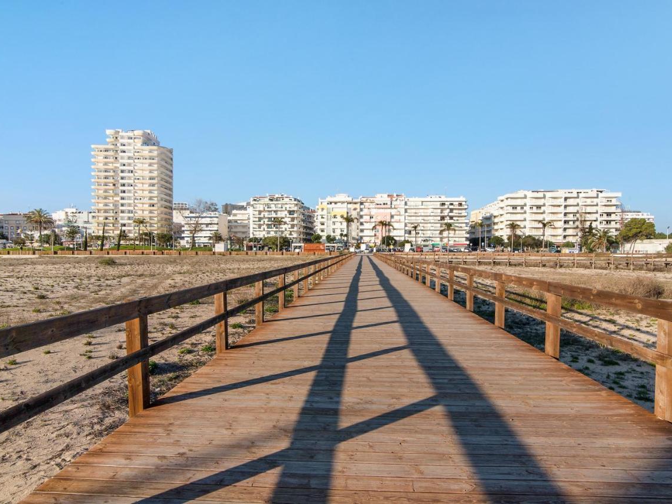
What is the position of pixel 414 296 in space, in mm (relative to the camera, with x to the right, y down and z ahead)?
(2373, 1344, 13152)

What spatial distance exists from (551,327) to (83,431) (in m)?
5.65

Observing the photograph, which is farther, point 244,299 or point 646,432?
point 244,299

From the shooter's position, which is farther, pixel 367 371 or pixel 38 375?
pixel 38 375

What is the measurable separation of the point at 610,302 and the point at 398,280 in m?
14.8

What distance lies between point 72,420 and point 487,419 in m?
4.46

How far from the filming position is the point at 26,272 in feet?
109

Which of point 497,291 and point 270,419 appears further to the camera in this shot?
point 497,291

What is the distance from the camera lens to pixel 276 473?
8.83 feet

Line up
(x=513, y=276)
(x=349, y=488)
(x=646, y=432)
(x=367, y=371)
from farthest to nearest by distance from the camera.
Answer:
(x=513, y=276), (x=367, y=371), (x=646, y=432), (x=349, y=488)

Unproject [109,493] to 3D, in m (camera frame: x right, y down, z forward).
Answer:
(-1.29, 1.37, 2.51)

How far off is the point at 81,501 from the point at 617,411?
4.06 metres

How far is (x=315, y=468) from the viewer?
2.75 metres

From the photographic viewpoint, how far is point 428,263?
16328 mm

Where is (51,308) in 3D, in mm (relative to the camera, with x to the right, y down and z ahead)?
(-9098, 1826, 14202)

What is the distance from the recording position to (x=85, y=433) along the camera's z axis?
4591 millimetres

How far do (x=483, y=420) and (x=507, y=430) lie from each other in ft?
0.77

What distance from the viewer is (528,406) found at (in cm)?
385

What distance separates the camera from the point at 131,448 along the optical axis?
3065 mm

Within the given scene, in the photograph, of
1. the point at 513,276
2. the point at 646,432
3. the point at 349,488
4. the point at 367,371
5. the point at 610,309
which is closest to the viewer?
the point at 349,488

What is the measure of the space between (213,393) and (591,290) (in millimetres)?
4089

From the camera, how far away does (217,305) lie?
18.5 ft

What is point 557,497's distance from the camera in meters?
2.42
